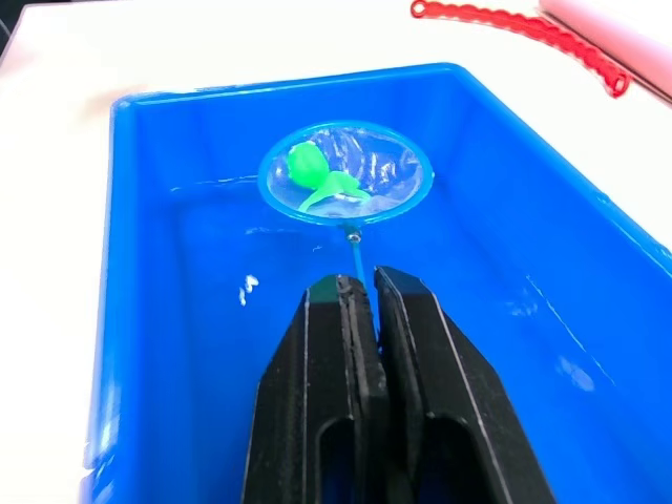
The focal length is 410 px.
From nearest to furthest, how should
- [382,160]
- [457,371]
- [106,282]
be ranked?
1. [457,371]
2. [106,282]
3. [382,160]

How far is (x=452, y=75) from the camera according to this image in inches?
9.56

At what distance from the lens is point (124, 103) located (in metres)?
0.211

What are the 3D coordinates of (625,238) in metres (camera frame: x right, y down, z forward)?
(0.118, -0.004, 0.167)

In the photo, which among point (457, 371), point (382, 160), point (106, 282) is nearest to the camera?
point (457, 371)

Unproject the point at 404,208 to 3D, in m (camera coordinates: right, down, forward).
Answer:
(0.028, -0.017, 0.172)

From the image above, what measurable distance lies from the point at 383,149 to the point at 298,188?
4.5 centimetres

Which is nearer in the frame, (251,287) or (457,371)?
(457,371)

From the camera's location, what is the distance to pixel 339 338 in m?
0.066

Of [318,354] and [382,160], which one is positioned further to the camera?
[382,160]

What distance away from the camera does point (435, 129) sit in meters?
0.263

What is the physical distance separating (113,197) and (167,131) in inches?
2.64

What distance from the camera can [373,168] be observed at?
0.637 feet

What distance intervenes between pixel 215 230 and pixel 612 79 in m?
0.444

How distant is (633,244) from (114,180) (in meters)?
0.216

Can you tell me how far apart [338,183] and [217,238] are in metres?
0.084

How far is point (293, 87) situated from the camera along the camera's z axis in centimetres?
22.7

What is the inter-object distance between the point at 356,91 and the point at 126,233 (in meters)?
0.150

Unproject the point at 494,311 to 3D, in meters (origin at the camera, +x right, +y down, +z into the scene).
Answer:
(0.081, 0.033, 0.213)

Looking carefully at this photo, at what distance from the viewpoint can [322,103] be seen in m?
0.238

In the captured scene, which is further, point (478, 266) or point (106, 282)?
point (478, 266)

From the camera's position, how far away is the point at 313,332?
0.221 feet

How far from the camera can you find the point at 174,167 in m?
0.233
